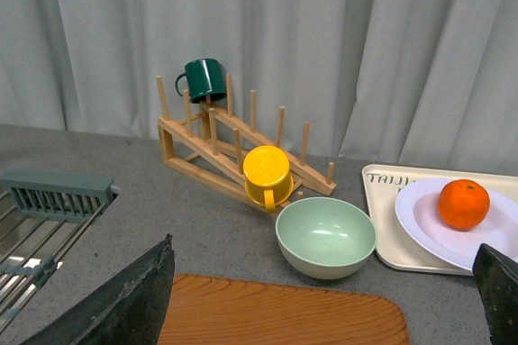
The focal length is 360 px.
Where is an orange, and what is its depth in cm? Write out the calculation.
Position in the image: (464, 204)
Edge pixels: (451, 227), (474, 181)
Size in the image = sqrt((474 - 451)^2 + (227 - 181)^2) = 51 px
True size ≈ 8.0 cm
Depth = focal length * true size / size in the image = 360 * 8.0 / 51 = 56.5 cm
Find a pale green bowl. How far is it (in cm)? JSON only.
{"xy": [324, 237], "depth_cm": 53.8}
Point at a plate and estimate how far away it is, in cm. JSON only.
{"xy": [509, 237], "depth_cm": 57.4}
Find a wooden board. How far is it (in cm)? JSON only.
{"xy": [278, 340], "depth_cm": 39.5}
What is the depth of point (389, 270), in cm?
50.6
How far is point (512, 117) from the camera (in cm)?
67.5
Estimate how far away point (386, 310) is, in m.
0.439
